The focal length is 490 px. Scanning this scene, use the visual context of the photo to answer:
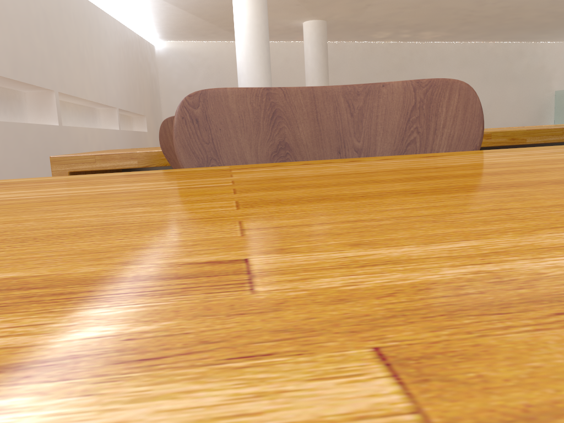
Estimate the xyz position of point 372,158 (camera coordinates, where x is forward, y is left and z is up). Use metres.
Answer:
(0.44, -0.08, 0.05)

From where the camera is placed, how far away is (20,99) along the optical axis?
3.60m

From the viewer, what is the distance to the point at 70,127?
402cm

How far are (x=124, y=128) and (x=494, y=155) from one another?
7480 mm

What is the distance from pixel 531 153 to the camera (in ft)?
1.26

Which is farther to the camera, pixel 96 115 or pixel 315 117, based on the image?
pixel 96 115

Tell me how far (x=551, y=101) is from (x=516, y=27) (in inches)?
95.6

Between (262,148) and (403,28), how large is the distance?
9.78 m

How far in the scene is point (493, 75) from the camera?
35.7 feet

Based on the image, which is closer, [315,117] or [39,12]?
[315,117]

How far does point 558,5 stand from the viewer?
26.4 feet

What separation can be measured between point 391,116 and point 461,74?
11.3 metres

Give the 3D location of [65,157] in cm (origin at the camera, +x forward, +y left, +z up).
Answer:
(141, 63, 16)

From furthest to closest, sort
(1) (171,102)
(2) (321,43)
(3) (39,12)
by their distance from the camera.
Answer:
(1) (171,102) > (2) (321,43) > (3) (39,12)

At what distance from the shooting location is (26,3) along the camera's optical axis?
3.28 m

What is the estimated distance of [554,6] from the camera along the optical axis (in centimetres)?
810

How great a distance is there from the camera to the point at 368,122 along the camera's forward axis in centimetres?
62

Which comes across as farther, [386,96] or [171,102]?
[171,102]

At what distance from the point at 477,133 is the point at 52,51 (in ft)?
12.6

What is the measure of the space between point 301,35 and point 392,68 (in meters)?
2.24

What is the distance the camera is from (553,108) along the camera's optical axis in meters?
11.2

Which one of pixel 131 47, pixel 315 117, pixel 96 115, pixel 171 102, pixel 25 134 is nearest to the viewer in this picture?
pixel 315 117

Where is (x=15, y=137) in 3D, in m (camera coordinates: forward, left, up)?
(2.96, 1.61, 0.44)
